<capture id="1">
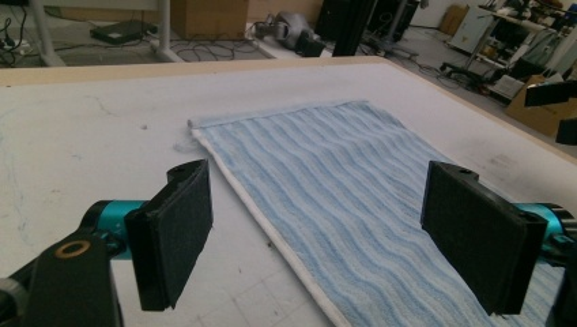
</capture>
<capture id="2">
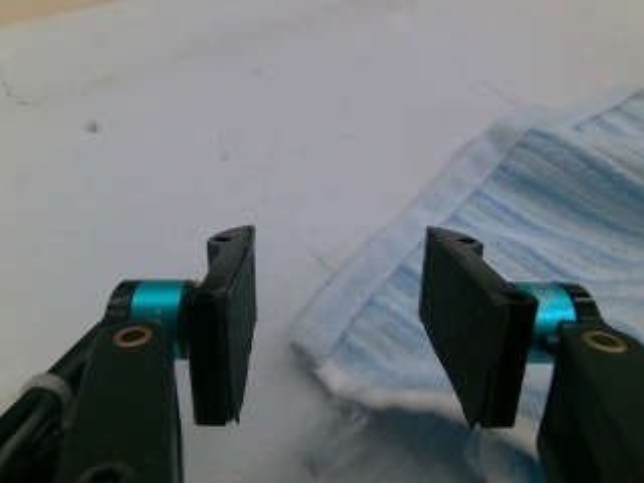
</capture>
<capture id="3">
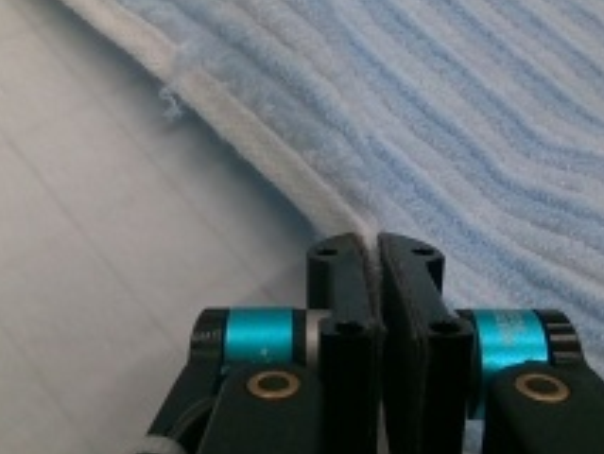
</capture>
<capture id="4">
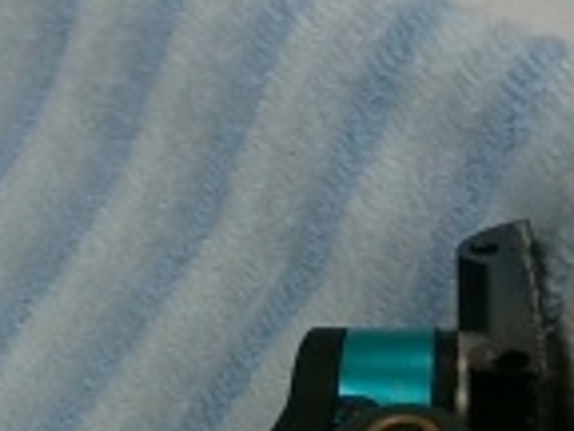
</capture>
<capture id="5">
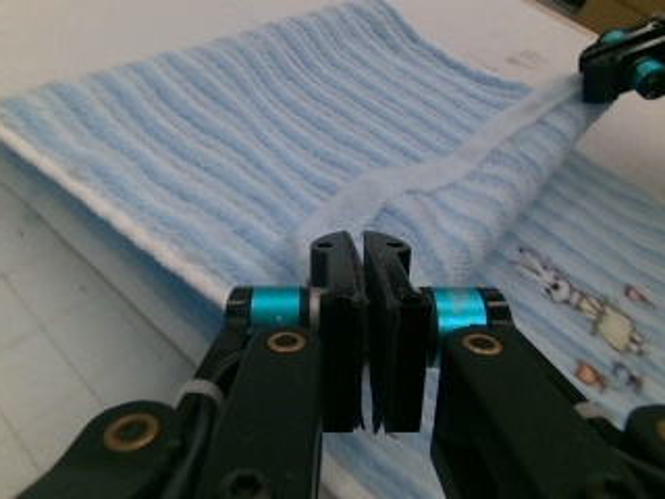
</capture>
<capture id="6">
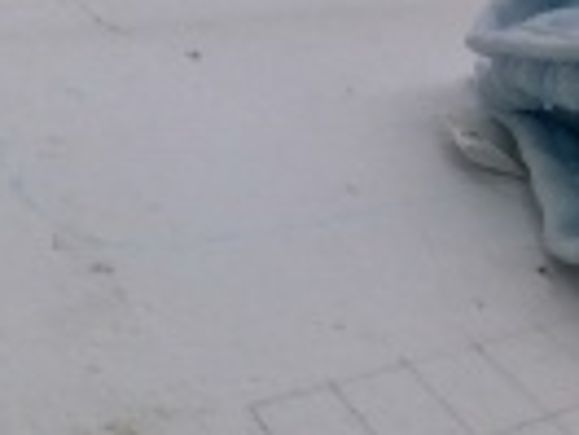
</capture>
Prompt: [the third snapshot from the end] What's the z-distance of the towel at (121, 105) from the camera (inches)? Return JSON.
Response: {"estimate_in": 6.1}

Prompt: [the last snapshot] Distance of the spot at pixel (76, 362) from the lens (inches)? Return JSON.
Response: {"estimate_in": 7.7}

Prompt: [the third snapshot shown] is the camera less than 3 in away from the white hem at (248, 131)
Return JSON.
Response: {"estimate": false}

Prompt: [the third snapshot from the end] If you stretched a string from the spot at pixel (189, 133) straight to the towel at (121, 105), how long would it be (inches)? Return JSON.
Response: {"estimate_in": 0.7}

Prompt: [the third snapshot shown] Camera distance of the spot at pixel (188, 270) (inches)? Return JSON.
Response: {"estimate_in": 4.5}

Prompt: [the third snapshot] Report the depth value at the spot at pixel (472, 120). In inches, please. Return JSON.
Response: {"estimate_in": 5.9}

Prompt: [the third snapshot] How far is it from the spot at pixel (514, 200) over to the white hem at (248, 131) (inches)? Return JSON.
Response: {"estimate_in": 2.6}

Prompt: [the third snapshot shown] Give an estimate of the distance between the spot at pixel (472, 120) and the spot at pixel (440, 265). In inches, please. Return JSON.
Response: {"estimate_in": 2.7}

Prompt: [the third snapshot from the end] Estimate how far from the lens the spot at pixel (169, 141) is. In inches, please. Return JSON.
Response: {"estimate_in": 5.7}

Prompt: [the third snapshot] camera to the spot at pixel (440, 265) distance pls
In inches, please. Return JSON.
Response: {"estimate_in": 3.7}

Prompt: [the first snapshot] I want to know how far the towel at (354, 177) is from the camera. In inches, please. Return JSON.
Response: {"estimate_in": 10.9}

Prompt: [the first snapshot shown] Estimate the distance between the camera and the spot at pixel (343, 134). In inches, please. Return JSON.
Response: {"estimate_in": 13.3}

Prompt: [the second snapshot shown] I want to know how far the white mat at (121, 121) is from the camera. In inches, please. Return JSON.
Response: {"estimate_in": 7.4}

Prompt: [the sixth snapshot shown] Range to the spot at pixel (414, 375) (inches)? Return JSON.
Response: {"estimate_in": 8.2}

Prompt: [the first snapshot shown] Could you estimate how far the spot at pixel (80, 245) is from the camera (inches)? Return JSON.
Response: {"estimate_in": 2.4}

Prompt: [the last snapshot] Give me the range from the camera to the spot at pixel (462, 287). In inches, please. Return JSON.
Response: {"estimate_in": 9.5}

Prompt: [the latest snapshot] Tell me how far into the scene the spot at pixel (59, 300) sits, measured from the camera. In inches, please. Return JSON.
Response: {"estimate_in": 8.3}

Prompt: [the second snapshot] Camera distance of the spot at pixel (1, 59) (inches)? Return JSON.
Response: {"estimate_in": 7.9}

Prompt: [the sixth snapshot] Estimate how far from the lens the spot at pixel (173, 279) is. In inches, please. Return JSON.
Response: {"estimate_in": 8.9}

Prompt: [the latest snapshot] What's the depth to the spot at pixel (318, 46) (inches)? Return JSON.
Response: {"estimate_in": 14.7}

